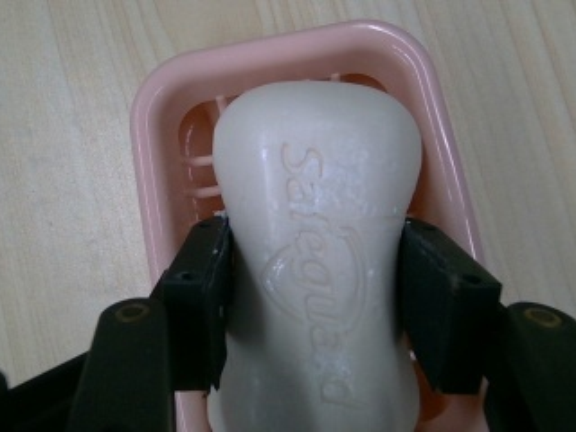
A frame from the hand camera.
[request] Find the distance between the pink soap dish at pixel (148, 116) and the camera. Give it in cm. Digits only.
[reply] 10.3
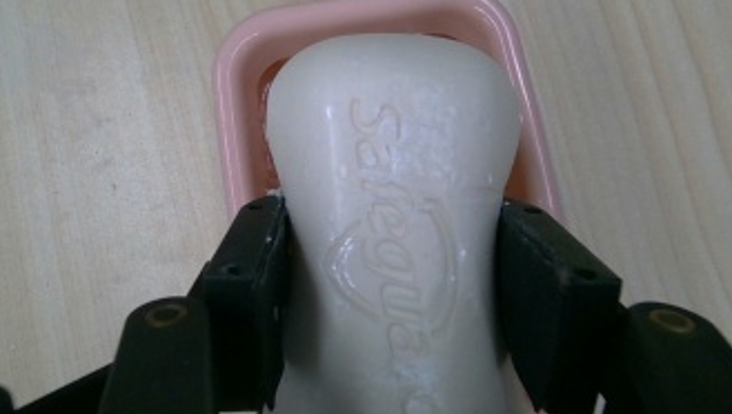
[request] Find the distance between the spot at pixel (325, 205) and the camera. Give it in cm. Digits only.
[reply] 8.0
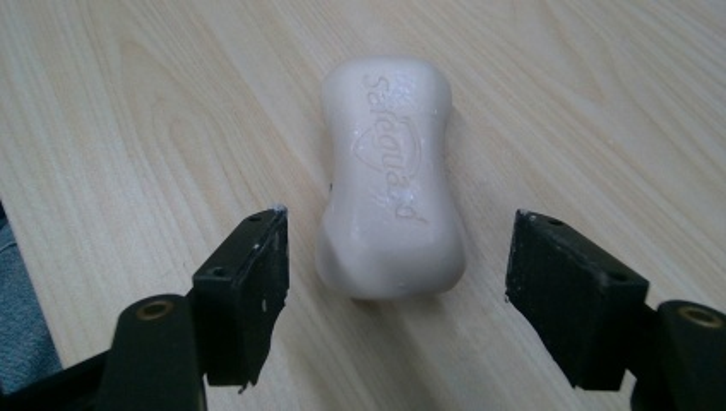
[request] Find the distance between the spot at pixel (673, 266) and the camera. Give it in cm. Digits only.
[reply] 14.9
